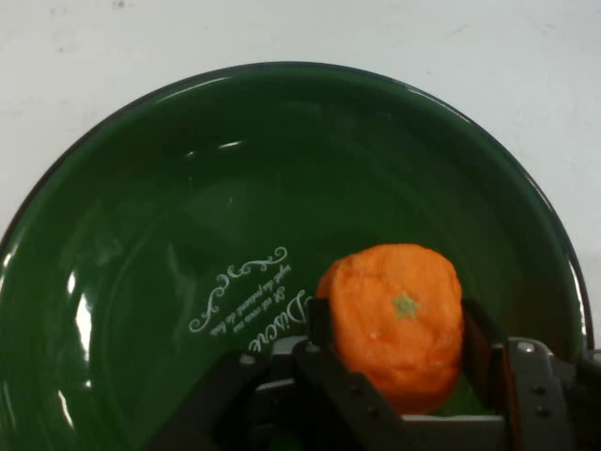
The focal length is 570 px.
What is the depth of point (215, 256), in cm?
24.6
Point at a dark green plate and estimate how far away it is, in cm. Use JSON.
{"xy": [142, 236], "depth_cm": 24.7}
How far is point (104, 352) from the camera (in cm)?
22.8
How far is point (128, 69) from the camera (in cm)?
29.3
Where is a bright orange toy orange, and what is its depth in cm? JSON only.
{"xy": [399, 324], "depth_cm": 16.5}
